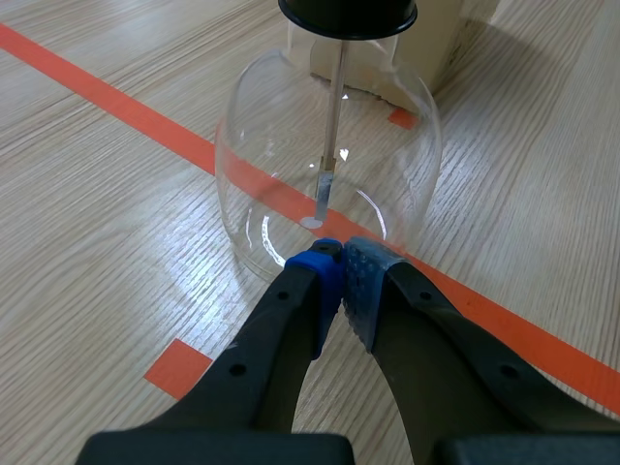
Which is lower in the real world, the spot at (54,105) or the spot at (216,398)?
spot at (54,105)
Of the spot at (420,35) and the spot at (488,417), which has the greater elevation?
spot at (488,417)
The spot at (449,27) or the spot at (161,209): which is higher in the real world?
spot at (449,27)
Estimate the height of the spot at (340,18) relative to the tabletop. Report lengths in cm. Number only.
11.8
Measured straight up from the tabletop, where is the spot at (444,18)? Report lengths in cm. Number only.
6.4
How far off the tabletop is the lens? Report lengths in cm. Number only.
16.6
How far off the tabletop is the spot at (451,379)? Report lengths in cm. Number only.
9.2
